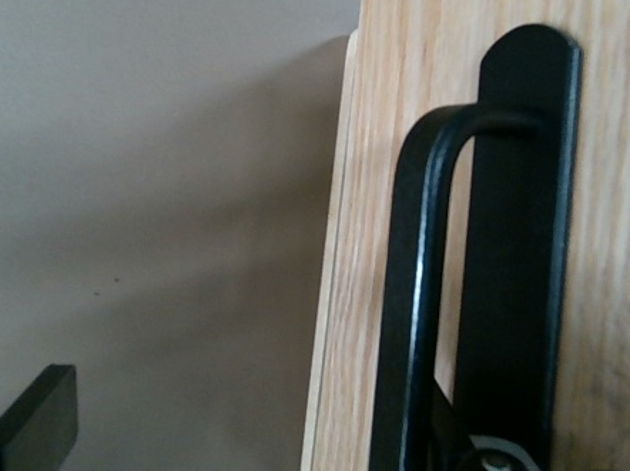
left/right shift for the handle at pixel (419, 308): 4.3cm right.
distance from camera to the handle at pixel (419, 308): 12.0cm.
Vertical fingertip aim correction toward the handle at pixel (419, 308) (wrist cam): Up.
